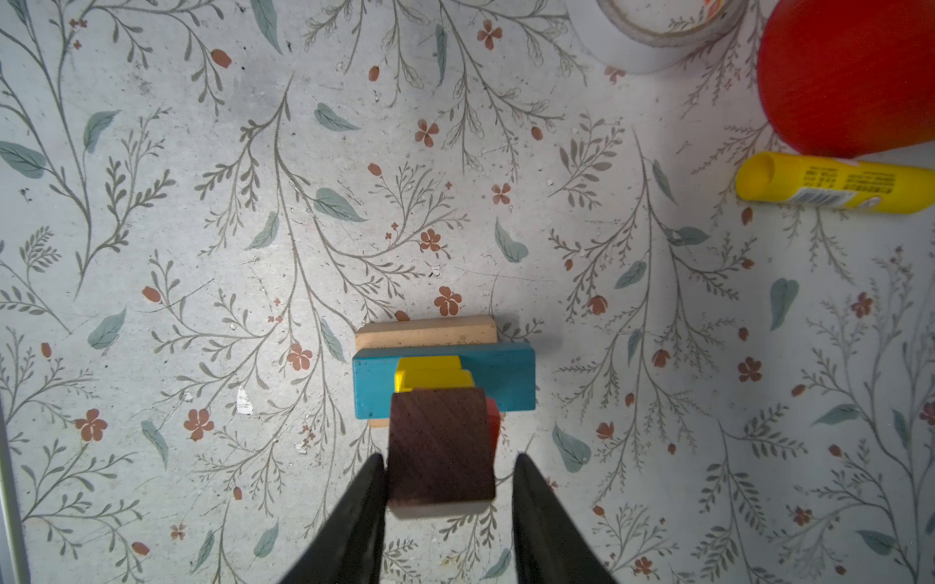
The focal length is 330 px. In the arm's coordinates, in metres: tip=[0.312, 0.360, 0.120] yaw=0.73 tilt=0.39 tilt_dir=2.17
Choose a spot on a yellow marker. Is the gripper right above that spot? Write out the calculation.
Yellow marker: pixel (777, 177)
Spot straight below the gripper: (446, 473)
Gap right in the picture: about 0.184 m
Gap up in the picture: about 0.099 m
Picture right, in the arm's axes = (cos(yaw), sin(yaw)) = (cos(0.73), sin(0.73)) = (0.745, 0.667)
Picture up, in the arm's axes = (-sin(yaw), cos(yaw)) = (-0.667, 0.745)
Move = gap right * picture right + gap up * picture up = 0.184 * (0.745, 0.667) + 0.099 * (-0.667, 0.745) = (0.071, 0.196) m
Target = tip + move = (0.312, 0.360) + (0.071, 0.196) = (0.383, 0.556) m
Distance to move = sqrt(0.071^2 + 0.196^2) = 0.208 m
Lined up (within 0.02 m)? 0.208 >= 0.02, so no
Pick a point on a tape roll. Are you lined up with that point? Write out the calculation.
Tape roll: pixel (621, 39)
Spot straight below the gripper: (446, 473)
Gap right in the picture: about 0.096 m
Gap up in the picture: about 0.164 m
Picture right, in the arm's axes = (cos(yaw), sin(yaw)) = (cos(0.73), sin(0.73)) = (0.745, 0.667)
Picture up, in the arm's axes = (-sin(yaw), cos(yaw)) = (-0.667, 0.745)
Move = gap right * picture right + gap up * picture up = 0.096 * (0.745, 0.667) + 0.164 * (-0.667, 0.745) = (-0.038, 0.186) m
Target = tip + move = (0.312, 0.360) + (-0.038, 0.186) = (0.274, 0.546) m
Distance to move = sqrt((-0.038)^2 + 0.186^2) = 0.190 m
Lined up (within 0.02 m)? 0.190 >= 0.02, so no
